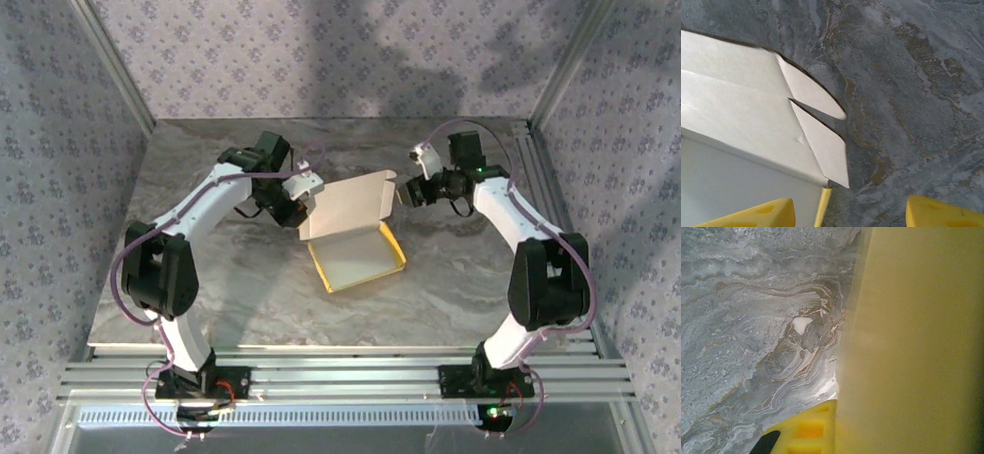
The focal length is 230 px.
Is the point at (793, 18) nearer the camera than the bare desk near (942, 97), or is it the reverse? the bare desk near (942, 97)
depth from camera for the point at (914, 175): 0.219 meters
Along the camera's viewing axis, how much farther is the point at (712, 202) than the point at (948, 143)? 0.034 meters
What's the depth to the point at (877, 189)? 0.225 meters
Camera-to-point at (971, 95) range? 0.228 meters
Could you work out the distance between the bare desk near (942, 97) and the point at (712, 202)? 0.269 meters
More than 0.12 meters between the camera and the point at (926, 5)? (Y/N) Y
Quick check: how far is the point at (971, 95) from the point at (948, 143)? 0.057 meters
